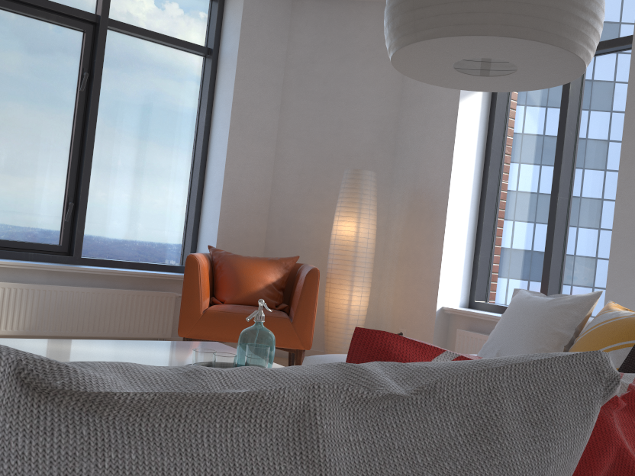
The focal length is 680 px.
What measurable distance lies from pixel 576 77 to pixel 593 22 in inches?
8.6

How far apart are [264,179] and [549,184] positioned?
7.35 ft

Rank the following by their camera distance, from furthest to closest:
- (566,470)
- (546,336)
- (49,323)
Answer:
(49,323)
(546,336)
(566,470)

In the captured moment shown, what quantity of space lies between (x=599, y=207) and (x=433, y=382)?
14.8 feet

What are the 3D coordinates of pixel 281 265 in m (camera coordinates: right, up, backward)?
(-0.26, -0.19, -4.84)

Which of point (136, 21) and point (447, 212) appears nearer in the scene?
point (447, 212)

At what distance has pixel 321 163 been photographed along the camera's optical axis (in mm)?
5611

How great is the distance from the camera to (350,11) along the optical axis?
563 centimetres

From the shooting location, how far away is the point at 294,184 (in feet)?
18.5

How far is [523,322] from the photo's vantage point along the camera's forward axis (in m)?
2.95

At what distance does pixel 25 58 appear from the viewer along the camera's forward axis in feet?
16.2

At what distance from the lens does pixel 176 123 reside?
565 cm

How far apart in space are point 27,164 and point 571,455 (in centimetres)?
514

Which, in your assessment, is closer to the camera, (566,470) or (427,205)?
(566,470)

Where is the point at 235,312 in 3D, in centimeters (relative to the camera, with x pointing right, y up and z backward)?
(-53, -48, -436)

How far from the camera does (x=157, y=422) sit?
0.32m

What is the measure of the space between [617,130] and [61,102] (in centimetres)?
396

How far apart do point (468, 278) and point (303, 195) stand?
1.50 meters

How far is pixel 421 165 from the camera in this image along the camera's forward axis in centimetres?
525

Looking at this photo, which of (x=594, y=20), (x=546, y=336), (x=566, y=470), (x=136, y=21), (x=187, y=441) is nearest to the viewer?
(x=187, y=441)

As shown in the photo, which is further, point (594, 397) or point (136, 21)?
point (136, 21)

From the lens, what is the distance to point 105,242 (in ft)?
17.5

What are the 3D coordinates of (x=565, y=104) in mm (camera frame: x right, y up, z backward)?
(1697, 912, -4669)
